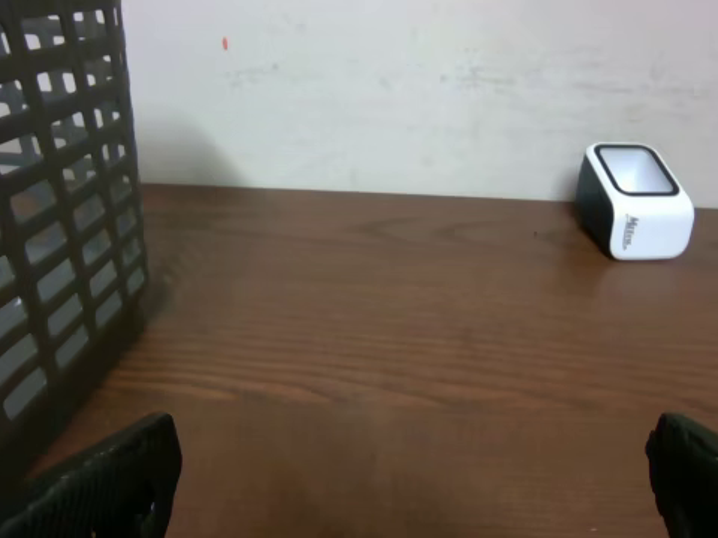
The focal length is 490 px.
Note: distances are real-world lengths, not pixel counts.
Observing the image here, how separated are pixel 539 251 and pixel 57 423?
1.395 ft

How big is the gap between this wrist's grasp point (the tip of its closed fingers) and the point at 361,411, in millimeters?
232

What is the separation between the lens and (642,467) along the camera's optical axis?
0.899ft

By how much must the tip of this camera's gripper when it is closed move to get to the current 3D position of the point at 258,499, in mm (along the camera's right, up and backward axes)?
(-63, -91, -174)

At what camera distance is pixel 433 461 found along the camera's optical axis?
0.285m

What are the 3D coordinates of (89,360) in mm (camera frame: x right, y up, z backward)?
(-170, -58, -326)

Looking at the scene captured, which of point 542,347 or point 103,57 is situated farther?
point 542,347

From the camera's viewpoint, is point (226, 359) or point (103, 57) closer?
point (103, 57)

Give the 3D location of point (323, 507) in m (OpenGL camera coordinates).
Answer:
(-0.018, -0.129, -0.264)

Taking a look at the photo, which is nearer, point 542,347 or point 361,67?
point 542,347

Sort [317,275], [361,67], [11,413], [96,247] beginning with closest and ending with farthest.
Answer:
1. [11,413]
2. [96,247]
3. [317,275]
4. [361,67]

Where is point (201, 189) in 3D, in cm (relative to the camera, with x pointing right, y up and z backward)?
(-19.5, 10.0, -63.0)

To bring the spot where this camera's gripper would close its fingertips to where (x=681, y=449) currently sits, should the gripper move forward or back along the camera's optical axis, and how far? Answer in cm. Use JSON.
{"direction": "back", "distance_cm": 2.1}

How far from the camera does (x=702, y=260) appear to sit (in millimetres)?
474

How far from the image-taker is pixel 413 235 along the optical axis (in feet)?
1.714

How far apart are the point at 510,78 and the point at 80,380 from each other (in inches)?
19.55

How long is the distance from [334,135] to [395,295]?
0.830 ft

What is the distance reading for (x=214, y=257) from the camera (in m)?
0.489

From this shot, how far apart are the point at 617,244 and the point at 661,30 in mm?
245

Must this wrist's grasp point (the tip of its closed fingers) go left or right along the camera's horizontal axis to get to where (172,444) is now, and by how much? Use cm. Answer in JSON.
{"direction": "left", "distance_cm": 4.7}

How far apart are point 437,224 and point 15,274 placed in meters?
0.393

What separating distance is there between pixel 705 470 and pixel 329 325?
13.29 inches

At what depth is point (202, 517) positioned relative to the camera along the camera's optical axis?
0.262m

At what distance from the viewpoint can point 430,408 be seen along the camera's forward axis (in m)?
0.318

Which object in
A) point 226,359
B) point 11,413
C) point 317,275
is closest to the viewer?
point 11,413

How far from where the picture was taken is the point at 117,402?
332 mm

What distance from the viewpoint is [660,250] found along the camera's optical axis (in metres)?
0.465
